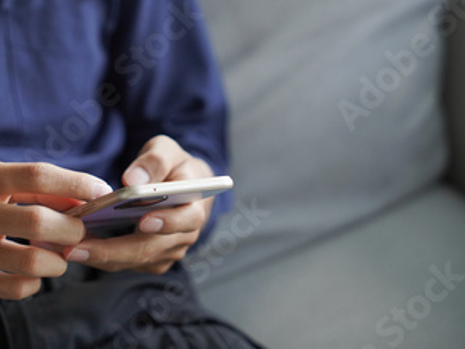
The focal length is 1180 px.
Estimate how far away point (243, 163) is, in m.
1.050
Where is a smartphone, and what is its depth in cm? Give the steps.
Pixel: (146, 201)
Edge pixels: (66, 213), (233, 181)
Size in pixels = √((233 - 66)² + (213 - 181)²) = 170 px
Real size ≈ 10.5 cm
Depth = focal length × real size / size in pixels = 1180 × 10.5 / 170 = 72.9 cm
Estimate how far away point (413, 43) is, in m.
1.084
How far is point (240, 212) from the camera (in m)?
1.059
